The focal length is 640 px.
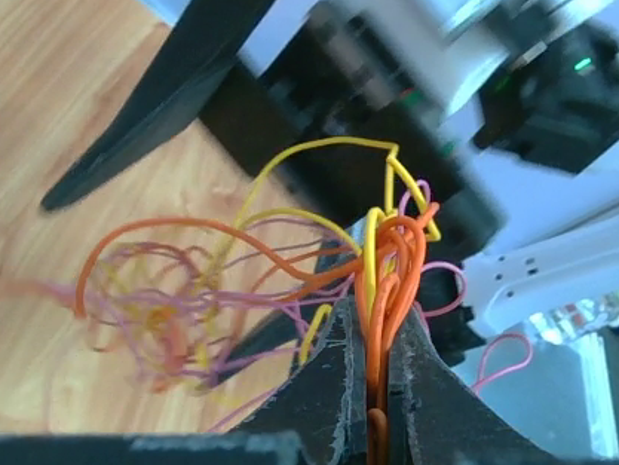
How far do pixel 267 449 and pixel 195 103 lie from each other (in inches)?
9.51

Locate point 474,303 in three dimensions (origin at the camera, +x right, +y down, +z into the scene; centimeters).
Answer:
(14.4, 6.2, 54.6)

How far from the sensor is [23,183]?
1.663 ft

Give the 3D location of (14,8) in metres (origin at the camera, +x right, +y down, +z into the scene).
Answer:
(-0.249, -0.191, 0.576)

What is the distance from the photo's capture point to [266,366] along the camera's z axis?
0.584m

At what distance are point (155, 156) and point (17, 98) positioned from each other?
0.120 m

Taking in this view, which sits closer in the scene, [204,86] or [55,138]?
[204,86]

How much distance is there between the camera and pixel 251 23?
8.89 inches

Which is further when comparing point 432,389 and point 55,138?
point 55,138

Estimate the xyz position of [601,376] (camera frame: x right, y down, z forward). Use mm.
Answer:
(498, 246, 1041)

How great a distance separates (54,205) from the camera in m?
0.244

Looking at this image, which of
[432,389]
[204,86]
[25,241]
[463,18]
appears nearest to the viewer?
[432,389]

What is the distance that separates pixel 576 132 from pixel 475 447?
0.274 metres

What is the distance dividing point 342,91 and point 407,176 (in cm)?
4.5

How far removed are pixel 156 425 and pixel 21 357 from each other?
106 millimetres

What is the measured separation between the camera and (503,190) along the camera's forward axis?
2.858 feet

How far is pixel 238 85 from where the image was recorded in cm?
26.5

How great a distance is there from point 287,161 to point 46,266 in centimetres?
28.8

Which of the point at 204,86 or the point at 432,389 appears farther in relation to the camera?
the point at 204,86

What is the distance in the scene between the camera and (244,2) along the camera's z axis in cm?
21.9

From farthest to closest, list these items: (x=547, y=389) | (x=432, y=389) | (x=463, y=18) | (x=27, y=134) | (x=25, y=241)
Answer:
(x=547, y=389) > (x=27, y=134) > (x=25, y=241) > (x=463, y=18) > (x=432, y=389)

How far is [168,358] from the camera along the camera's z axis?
51.9 centimetres

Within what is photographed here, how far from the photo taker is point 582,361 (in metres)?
1.010
